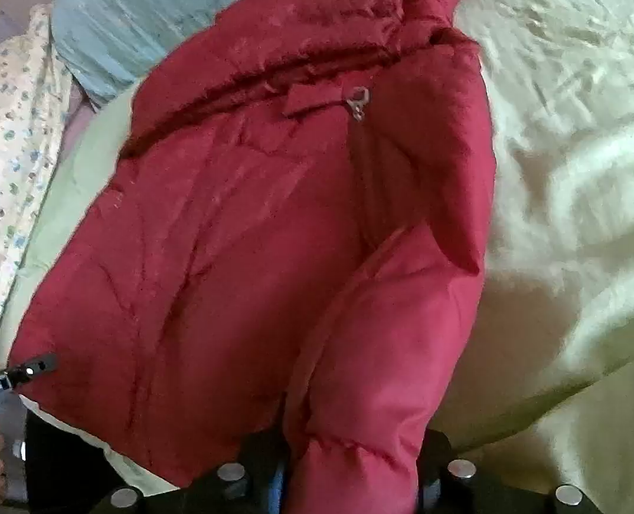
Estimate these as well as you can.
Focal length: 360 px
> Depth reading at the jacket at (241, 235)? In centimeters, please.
22.0
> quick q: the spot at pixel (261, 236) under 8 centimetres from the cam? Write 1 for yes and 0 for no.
0
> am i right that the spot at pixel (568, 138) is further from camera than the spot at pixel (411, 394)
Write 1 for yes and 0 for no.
1
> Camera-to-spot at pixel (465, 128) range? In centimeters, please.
13.8
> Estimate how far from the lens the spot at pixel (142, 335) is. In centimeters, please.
23.4
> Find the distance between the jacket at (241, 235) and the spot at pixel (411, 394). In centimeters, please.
16.2
